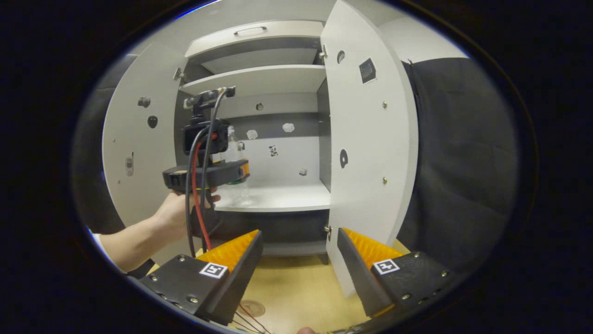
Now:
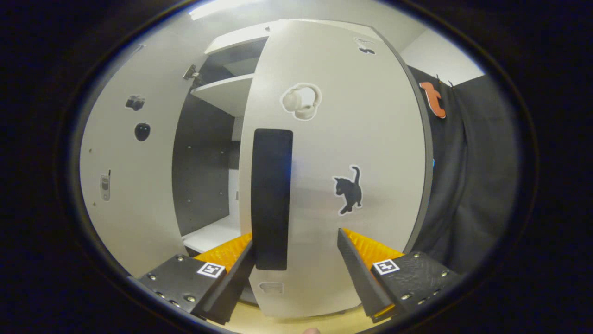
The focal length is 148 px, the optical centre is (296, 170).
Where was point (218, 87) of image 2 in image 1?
[201, 83]
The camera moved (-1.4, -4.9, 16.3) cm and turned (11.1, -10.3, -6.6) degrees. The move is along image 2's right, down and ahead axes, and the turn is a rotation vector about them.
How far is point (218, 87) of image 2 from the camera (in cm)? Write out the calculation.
Match in image 1: (201, 83)
Lens distortion: too large to triangulate
Depth ≈ 28.2 cm
